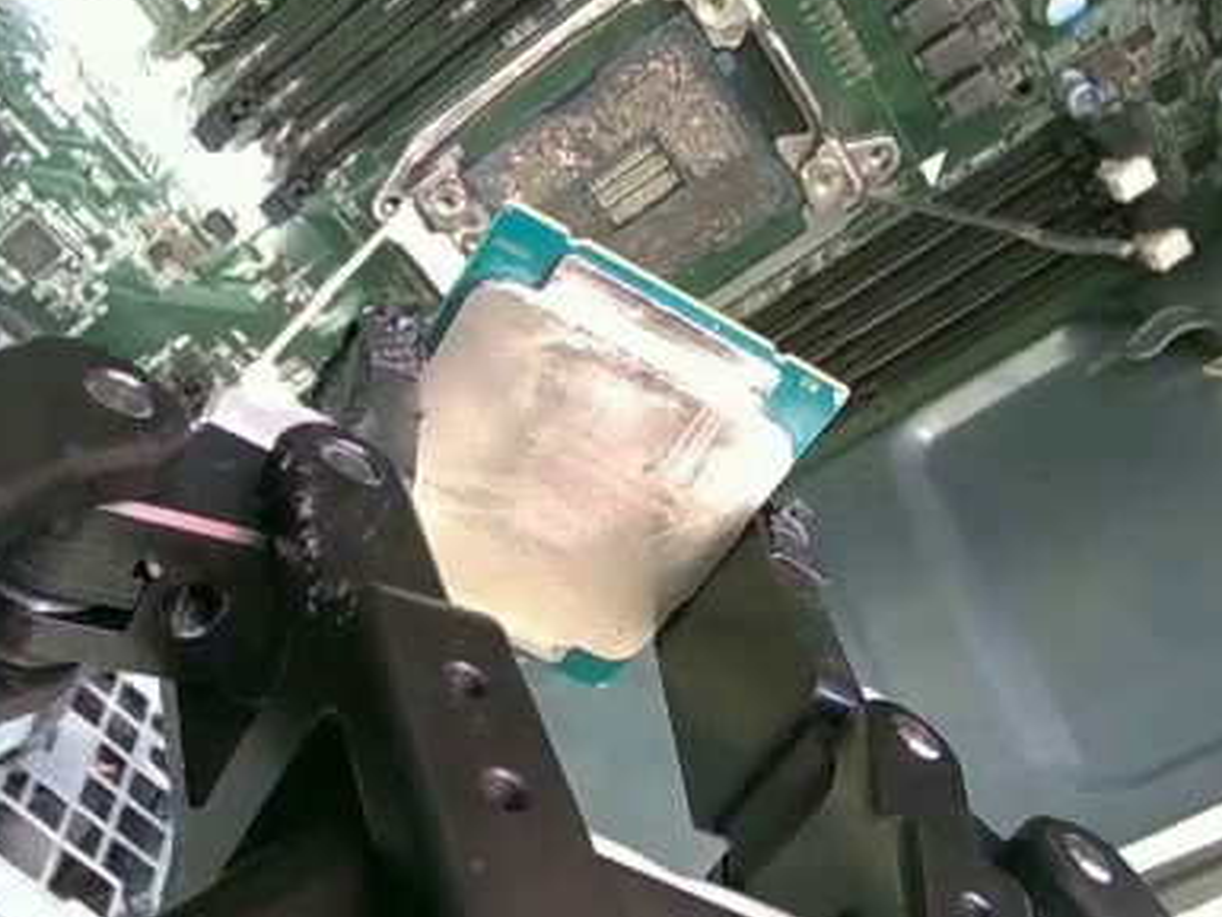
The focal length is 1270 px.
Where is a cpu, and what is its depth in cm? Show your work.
Pixel: (609, 456)
Edge pixels: (423, 368), (730, 542)
Size in the image = sqrt((730 - 423)^2 + (542 - 368)^2) = 353 px
Real size ≈ 4.1 cm
Distance from the camera = focal length * real size / size in the image = 1270 * 4.1 / 353 = 14.8 cm
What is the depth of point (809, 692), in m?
0.125
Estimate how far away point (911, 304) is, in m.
0.298
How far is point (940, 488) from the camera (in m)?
0.297
